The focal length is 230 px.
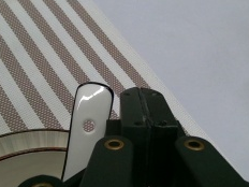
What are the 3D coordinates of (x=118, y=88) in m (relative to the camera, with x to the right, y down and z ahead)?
(-0.006, -0.004, 0.216)

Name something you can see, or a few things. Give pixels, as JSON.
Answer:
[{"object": "spoon", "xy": [87, 121]}]

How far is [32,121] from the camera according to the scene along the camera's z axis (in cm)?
18.2

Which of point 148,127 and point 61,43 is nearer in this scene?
point 148,127

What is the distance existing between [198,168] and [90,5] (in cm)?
23.3

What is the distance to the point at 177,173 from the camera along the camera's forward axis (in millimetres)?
75

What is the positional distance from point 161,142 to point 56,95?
138mm

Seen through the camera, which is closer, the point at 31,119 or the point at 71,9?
the point at 31,119

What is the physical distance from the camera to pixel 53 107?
0.631 ft

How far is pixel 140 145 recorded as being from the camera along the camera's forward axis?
81mm

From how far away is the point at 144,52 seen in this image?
245 millimetres

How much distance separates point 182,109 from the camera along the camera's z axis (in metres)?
0.223

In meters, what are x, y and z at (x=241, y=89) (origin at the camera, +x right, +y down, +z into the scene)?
(0.127, -0.004, 0.254)

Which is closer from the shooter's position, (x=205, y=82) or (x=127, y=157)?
(x=127, y=157)

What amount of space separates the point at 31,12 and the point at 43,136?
0.471 ft

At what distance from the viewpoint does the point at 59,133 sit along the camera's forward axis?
152mm

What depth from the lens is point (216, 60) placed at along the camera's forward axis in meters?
0.265

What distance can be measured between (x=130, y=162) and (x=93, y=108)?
0.032 meters
